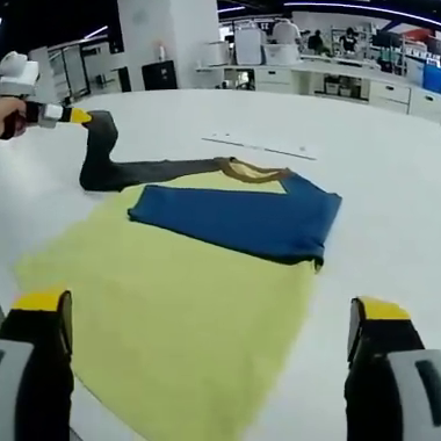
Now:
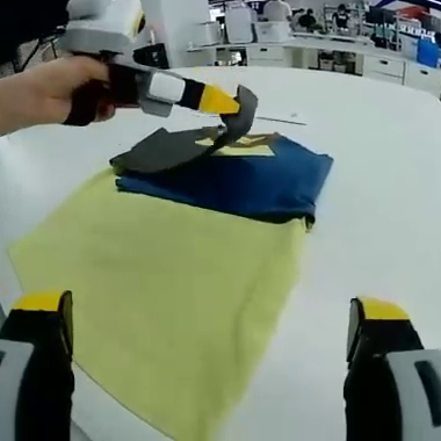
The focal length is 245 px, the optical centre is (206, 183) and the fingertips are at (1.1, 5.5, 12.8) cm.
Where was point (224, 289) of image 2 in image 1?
[235, 327]
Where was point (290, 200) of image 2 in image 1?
[300, 241]
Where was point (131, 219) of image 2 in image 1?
[141, 249]
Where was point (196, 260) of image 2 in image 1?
[207, 297]
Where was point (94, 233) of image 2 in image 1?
[102, 259]
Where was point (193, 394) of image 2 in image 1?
[204, 423]
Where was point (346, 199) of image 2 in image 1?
[352, 239]
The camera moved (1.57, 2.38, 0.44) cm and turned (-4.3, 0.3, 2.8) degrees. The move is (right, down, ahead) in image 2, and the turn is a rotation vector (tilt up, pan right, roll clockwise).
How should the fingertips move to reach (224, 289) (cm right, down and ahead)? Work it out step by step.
Same point in image 1: (235, 327)
Lens distortion: too large to triangulate
Depth ≈ 20.7 cm
Right of the camera ≈ 1.6 cm
Down from the camera ≈ 9.6 cm
From the fingertips = (right, down, depth) - fingertips = (1.6, 9.6, 20.7) - (1.1, 5.5, 12.8) = (0.5, 4.1, 7.9) cm
Between the fingers? no
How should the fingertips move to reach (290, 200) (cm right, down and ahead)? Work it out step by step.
Same point in image 1: (300, 241)
Lens distortion: too large to triangulate
Depth ≈ 27.3 cm
Right of the camera ≈ 9.8 cm
Down from the camera ≈ 1.9 cm
From the fingertips = (right, down, depth) - fingertips = (9.8, 1.9, 27.3) - (1.1, 5.5, 12.8) = (8.7, -3.6, 14.5) cm
Between the fingers? no
